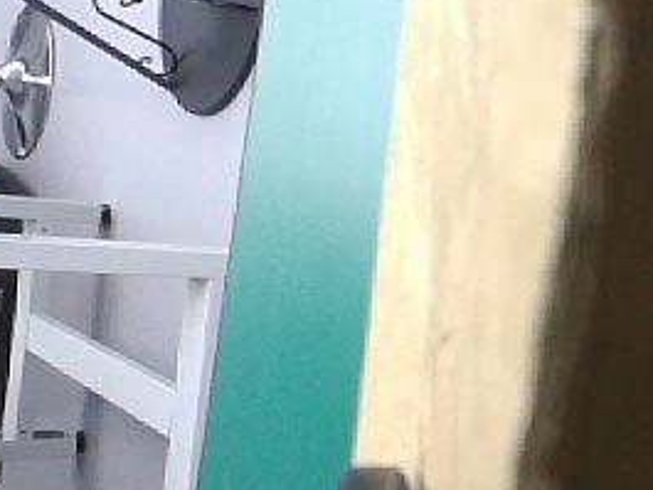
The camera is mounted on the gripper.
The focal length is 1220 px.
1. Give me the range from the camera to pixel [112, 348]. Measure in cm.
295.2
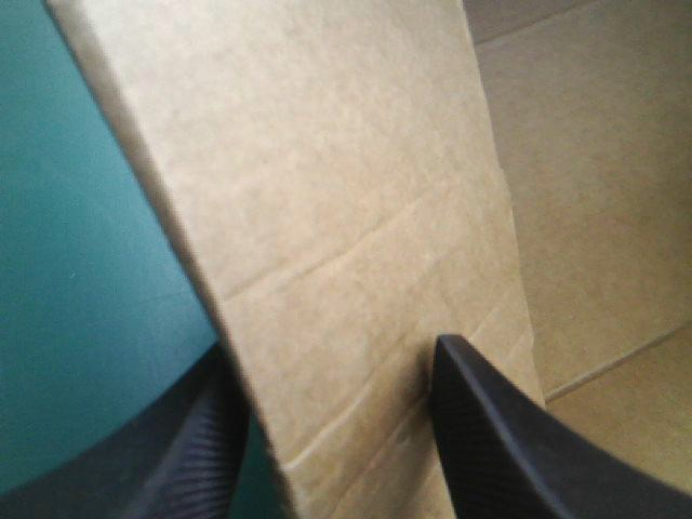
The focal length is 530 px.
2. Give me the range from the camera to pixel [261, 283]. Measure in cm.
8.6
